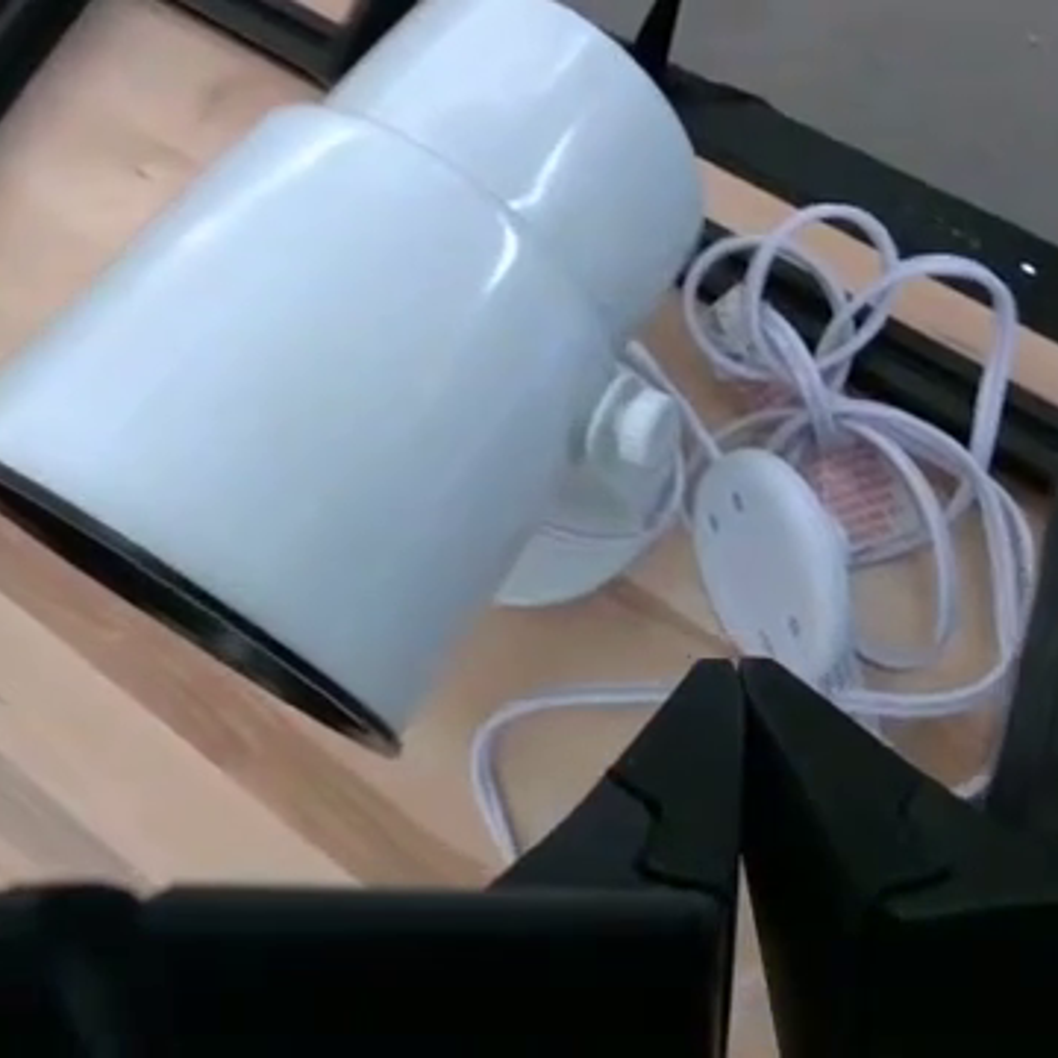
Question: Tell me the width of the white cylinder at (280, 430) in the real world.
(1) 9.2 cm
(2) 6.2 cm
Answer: 1

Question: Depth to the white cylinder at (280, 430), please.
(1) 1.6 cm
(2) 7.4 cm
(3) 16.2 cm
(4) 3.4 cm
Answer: 3

